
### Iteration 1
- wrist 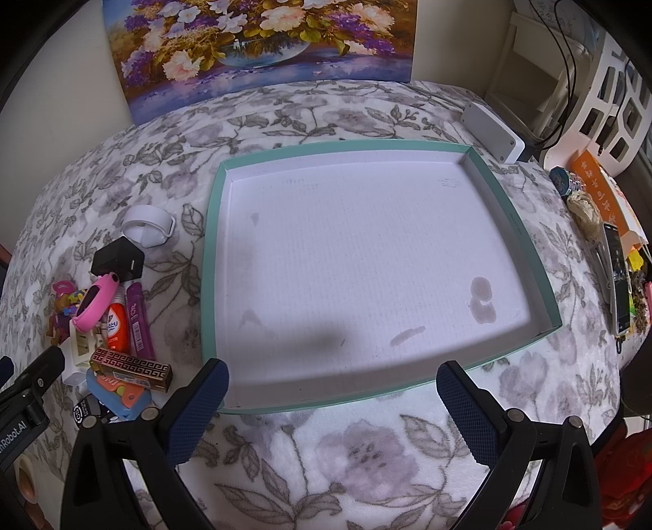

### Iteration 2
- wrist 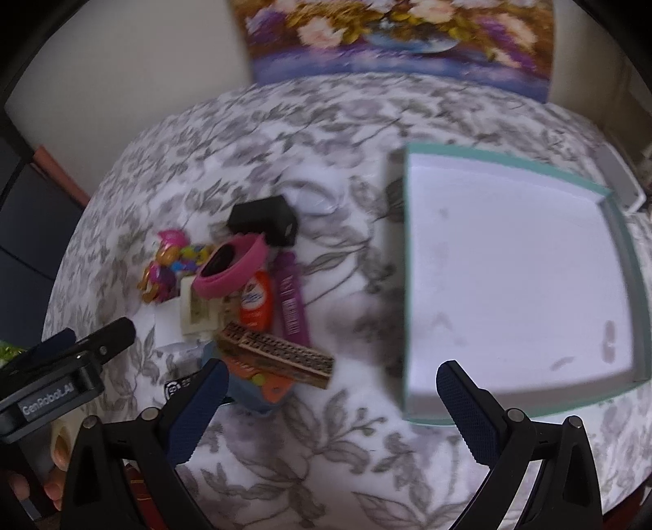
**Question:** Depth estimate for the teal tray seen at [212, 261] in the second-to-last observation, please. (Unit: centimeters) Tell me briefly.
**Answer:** Looks like 18.1 centimeters.

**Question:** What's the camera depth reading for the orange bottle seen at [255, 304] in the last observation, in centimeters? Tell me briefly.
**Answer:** About 18.3 centimeters.

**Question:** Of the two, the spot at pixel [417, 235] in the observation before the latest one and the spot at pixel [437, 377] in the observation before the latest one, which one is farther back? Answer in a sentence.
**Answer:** That would be the spot at pixel [417, 235] in the observation before the latest one.

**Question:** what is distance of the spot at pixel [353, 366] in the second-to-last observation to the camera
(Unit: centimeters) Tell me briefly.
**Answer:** 17.4 centimeters or so.

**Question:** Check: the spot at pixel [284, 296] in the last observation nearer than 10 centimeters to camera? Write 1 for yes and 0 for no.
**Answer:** 0

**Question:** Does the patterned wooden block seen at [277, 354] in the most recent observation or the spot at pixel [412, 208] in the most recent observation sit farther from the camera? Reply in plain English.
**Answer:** The spot at pixel [412, 208] in the most recent observation, by depth.

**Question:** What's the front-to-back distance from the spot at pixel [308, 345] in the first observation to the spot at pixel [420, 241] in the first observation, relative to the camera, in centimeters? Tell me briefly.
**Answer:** 3.4 centimeters more distance.

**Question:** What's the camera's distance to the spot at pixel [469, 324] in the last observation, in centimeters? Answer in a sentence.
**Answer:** The depth is 16.2 centimeters.

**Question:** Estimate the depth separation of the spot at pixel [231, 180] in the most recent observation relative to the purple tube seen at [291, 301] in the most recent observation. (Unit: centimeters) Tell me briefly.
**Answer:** 8.5 centimeters more distance.

